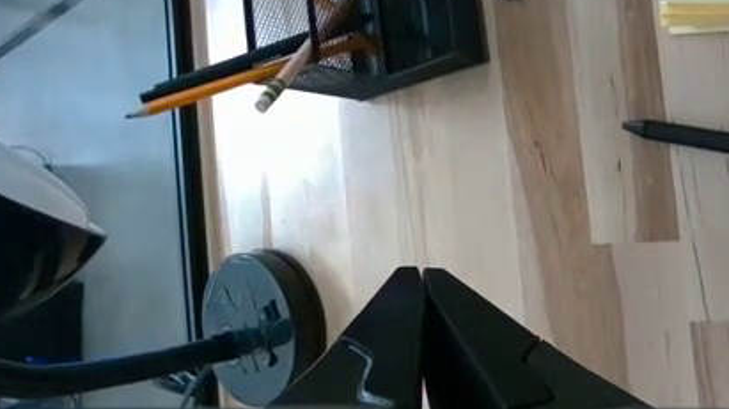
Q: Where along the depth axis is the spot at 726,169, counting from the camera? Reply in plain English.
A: The distance from the camera to the spot at 726,169 is 265 mm.
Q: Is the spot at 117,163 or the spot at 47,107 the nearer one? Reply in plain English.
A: Between the spot at 117,163 and the spot at 47,107, the lens is nearest to the spot at 117,163.
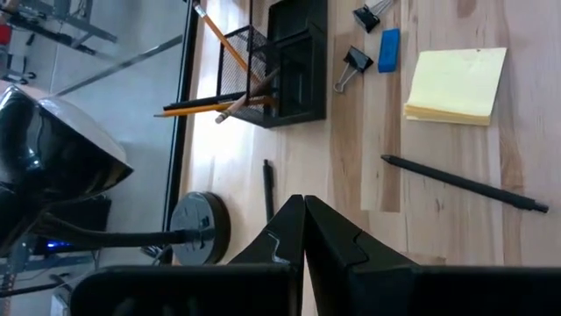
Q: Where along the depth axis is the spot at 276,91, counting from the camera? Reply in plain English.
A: The distance from the camera to the spot at 276,91 is 381 mm.
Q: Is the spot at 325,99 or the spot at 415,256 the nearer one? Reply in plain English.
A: Between the spot at 325,99 and the spot at 415,256, the lens is nearest to the spot at 415,256.
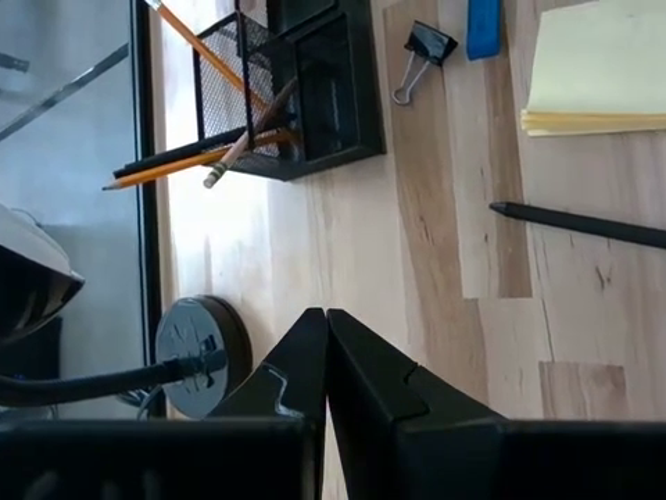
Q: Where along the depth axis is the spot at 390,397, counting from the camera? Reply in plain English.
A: The distance from the camera to the spot at 390,397 is 65 mm.
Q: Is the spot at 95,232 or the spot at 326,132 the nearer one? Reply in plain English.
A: Between the spot at 95,232 and the spot at 326,132, the lens is nearest to the spot at 326,132.
